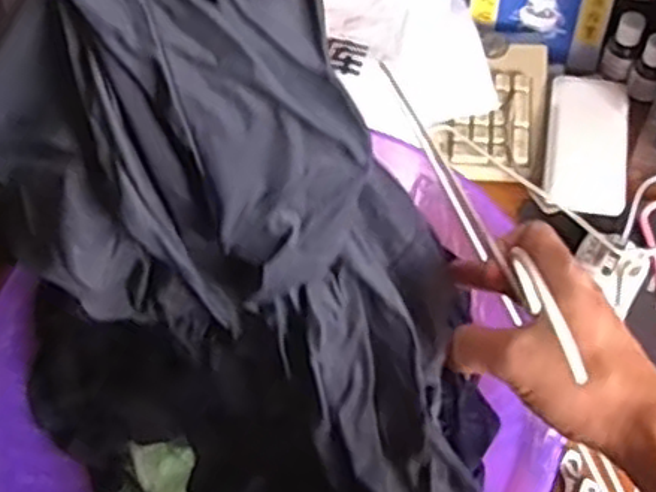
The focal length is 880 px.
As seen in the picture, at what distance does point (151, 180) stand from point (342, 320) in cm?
12.6

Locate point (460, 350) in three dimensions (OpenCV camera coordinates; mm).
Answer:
(66, 51, 435)

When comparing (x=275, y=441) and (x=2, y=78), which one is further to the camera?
(x=275, y=441)

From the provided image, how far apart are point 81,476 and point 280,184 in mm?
427

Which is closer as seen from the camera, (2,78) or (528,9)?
(2,78)

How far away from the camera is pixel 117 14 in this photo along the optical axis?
28.9 cm

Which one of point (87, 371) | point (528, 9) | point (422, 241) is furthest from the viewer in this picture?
point (528, 9)

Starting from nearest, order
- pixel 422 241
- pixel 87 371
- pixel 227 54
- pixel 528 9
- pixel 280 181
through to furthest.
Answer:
pixel 227 54
pixel 280 181
pixel 422 241
pixel 87 371
pixel 528 9

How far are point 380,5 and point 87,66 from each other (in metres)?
0.551

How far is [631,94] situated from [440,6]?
215 millimetres

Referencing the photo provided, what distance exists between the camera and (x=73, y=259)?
1.347 ft

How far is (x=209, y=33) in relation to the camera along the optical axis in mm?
291

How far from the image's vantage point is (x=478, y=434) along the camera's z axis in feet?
2.122

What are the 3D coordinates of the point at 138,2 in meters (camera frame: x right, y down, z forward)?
(-0.061, -0.079, 0.286)

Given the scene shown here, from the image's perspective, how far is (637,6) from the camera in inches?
32.23

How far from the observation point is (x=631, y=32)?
0.834 metres

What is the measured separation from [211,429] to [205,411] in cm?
1.3

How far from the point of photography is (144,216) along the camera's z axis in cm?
37.1

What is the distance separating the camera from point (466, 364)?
0.432m

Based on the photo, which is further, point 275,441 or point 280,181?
point 275,441

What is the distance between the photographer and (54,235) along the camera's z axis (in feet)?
1.344

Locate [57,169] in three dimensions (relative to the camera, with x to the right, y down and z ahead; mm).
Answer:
(-115, -33, 385)

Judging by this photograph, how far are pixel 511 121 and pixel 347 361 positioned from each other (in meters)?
0.458
